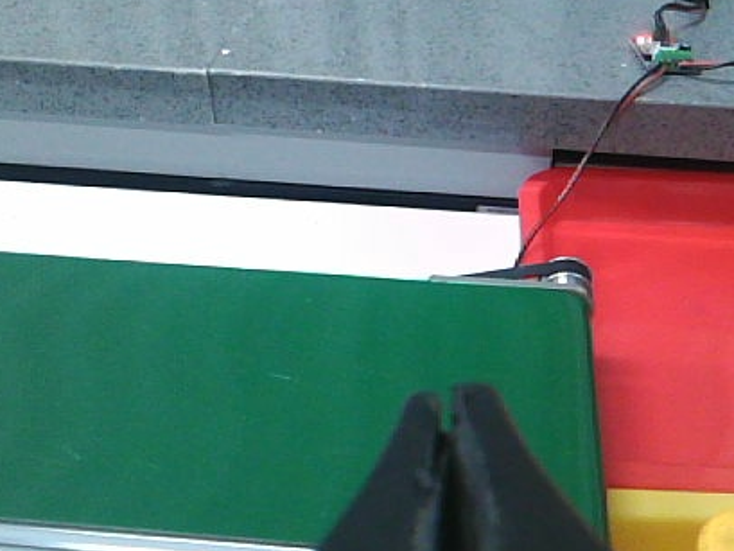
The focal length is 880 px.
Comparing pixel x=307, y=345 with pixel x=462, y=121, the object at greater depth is pixel x=462, y=121.
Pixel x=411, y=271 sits 21.4 in from the camera.
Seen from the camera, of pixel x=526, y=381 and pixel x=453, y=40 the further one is pixel x=453, y=40.
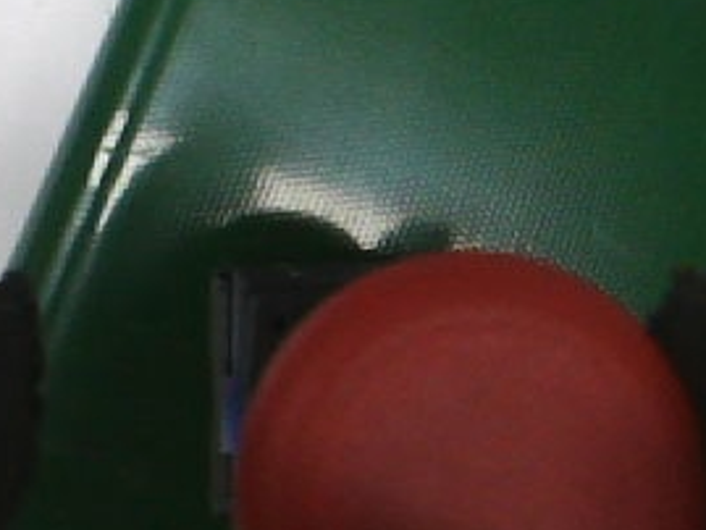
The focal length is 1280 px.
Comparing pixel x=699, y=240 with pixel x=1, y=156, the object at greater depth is pixel x=1, y=156.
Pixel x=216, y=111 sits 6.9 in from the camera.
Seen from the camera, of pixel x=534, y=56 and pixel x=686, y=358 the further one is pixel x=534, y=56.
